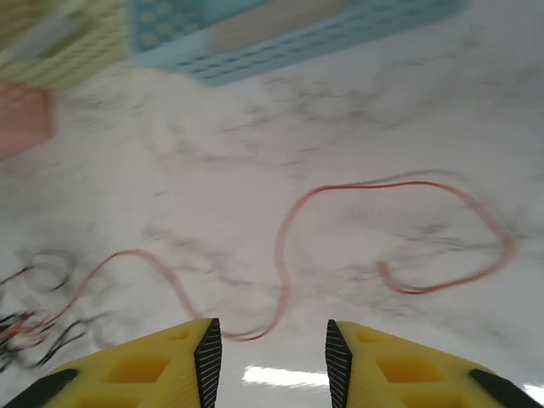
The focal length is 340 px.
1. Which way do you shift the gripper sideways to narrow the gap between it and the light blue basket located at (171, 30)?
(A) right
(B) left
(B) left
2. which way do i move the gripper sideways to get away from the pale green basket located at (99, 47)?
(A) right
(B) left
(A) right
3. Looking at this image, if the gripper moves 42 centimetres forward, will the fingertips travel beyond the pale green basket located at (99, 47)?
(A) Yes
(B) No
(A) Yes
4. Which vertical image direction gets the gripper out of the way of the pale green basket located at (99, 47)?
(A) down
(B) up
(A) down
